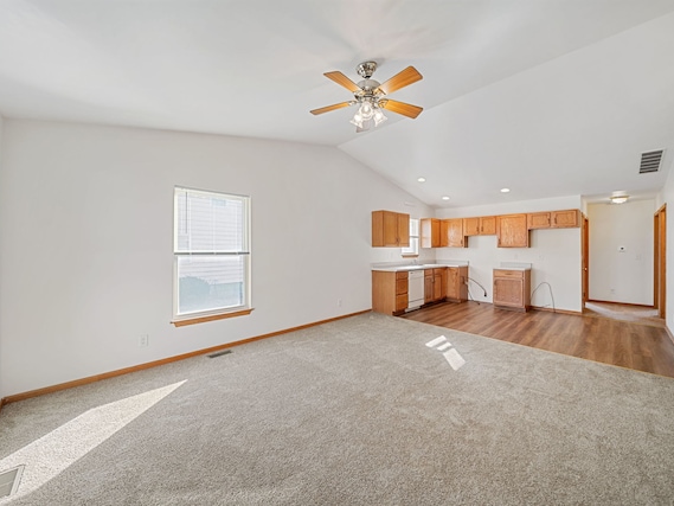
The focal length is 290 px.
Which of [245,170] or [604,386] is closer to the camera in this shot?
[604,386]

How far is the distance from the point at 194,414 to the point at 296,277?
2.58 meters

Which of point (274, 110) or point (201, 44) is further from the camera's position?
point (274, 110)

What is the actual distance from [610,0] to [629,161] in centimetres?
346

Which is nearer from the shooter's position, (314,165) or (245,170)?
(245,170)

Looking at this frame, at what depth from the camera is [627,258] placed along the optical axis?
655 cm

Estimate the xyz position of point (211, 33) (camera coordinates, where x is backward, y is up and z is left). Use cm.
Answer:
(-190, 139, 79)

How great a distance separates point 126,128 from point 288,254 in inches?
98.2

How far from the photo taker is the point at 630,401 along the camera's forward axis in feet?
7.89

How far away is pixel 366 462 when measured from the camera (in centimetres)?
182

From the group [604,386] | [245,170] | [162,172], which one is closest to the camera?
[604,386]

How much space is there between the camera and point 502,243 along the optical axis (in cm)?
660

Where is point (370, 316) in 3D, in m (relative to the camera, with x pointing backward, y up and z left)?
(-5.65, -1.24, -0.66)

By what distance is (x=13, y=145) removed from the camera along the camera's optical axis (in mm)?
2760

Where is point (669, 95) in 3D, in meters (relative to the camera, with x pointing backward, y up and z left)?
(-2.75, 1.57, -3.33)

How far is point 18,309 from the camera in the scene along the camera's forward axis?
9.12ft

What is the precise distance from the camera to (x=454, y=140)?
4.50m

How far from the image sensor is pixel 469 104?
3624 mm

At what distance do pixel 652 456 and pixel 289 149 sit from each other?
16.4 ft

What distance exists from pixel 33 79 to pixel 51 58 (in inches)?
15.8

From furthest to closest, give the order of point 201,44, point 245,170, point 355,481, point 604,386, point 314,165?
1. point 314,165
2. point 245,170
3. point 604,386
4. point 201,44
5. point 355,481

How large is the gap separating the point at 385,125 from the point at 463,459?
4.12 metres

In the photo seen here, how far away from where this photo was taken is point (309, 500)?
1.56 metres
